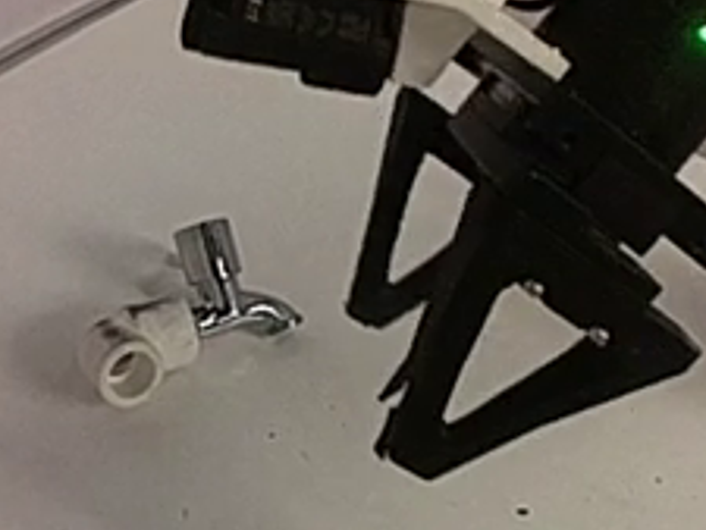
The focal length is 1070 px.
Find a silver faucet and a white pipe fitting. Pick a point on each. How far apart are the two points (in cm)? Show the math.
Silver faucet: pixel (205, 246), depth ≈ 52.4 cm
White pipe fitting: pixel (136, 343), depth ≈ 48.3 cm
Difference in the image plane ≈ 5.6 cm
Depth difference = 52.4 − 48.3 = 4.1 cm
Straight-line distance = √(difference in the image plane² + depth difference²) = √(5.6² + 4.1²) = 6.9 cm
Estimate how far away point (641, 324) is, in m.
0.246
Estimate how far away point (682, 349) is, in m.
0.249
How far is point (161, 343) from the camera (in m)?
0.499
